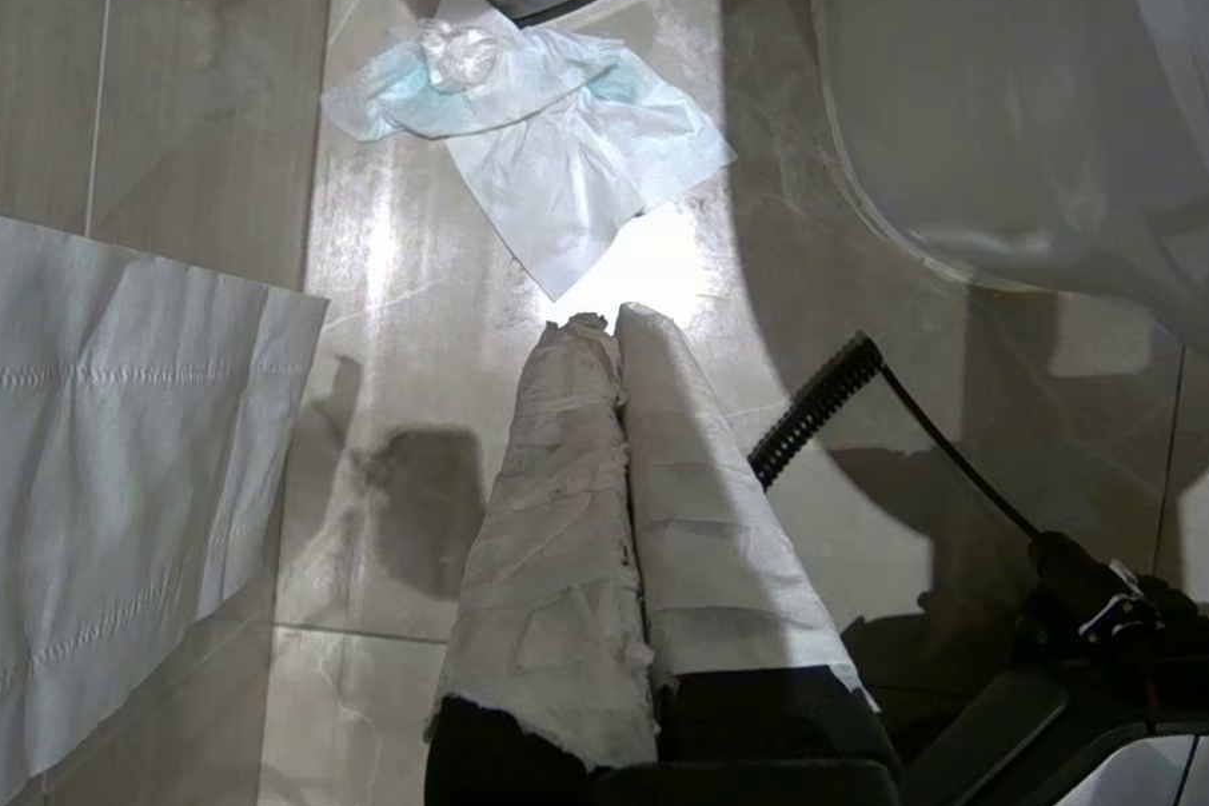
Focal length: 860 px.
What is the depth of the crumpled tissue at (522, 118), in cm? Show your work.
Actual size ≈ 19.1 cm
Edge pixels: (418, 36), (643, 214)
Size in the image = √((643 − 418)² + (214 − 36)²) = 287 px
Distance from the camera = focal length × actual size / size in the image = 860 × 19.1 / 287 = 57.2 cm
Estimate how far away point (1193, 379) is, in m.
0.569
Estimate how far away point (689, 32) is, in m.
0.579
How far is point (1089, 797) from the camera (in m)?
0.338
